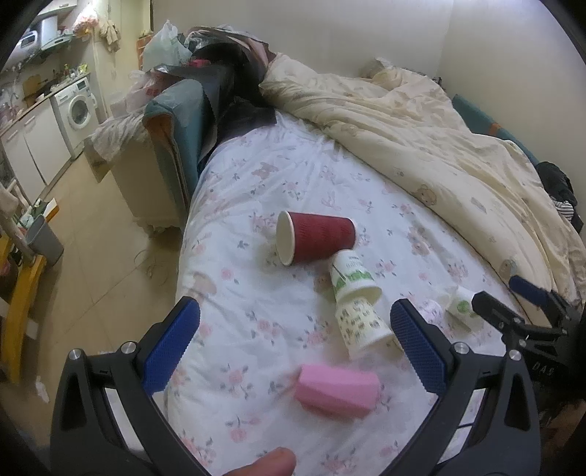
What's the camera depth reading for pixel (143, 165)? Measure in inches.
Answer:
~22.8 in
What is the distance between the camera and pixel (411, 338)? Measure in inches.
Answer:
~3.3 in
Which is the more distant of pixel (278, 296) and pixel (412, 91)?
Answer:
Pixel (412, 91)
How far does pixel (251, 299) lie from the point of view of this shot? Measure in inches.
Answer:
~12.6 in
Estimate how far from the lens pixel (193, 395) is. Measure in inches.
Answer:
~8.2 in
